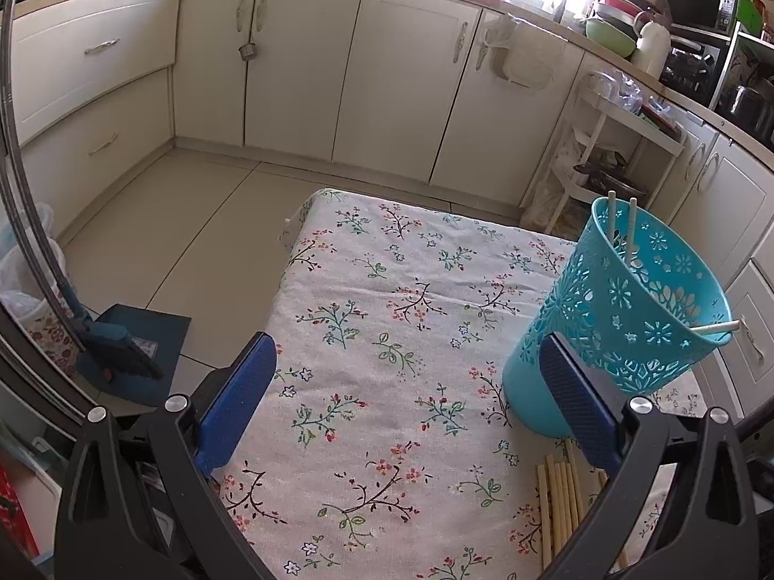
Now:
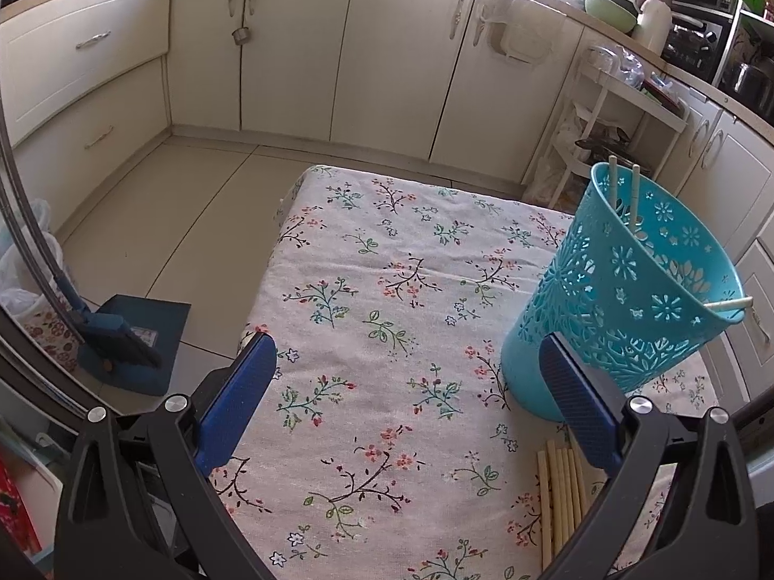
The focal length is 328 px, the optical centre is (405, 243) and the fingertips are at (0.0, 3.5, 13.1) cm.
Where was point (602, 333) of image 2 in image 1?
[599, 355]
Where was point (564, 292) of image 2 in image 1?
[564, 317]
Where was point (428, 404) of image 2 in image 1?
[435, 421]
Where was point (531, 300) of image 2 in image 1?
[533, 325]
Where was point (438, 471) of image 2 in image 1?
[445, 483]
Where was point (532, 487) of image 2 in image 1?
[533, 498]
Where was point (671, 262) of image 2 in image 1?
[665, 288]
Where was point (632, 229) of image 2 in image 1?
[628, 258]
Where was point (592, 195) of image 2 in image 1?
[592, 229]
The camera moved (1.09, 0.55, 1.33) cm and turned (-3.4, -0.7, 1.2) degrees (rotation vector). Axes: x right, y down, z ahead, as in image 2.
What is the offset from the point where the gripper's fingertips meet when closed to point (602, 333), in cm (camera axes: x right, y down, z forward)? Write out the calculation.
Match in image 1: (599, 355)
Lens distortion: too large to triangulate
Estimated depth ≈ 14.0 cm
Right of the camera ≈ 10.0 cm
Down from the camera ≈ 4.6 cm
From the fingertips = (right, down, depth) − fingertips = (10.0, 4.6, 14.0) − (0.0, 3.5, 13.1) = (10.0, 1.1, 0.9) cm
Is that point where the fingertips would close? no
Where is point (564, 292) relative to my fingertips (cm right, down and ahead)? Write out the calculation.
Match in image 1: (564, 317)
Lens distortion: too large to triangulate
Estimated depth ≈ 16.6 cm
Right of the camera ≈ 8.9 cm
Down from the camera ≈ 2.8 cm
From the fingertips = (right, down, depth) − fingertips = (8.9, 2.8, 16.6) − (0.0, 3.5, 13.1) = (8.9, -0.7, 3.5) cm
Is that point where the fingertips would close? no
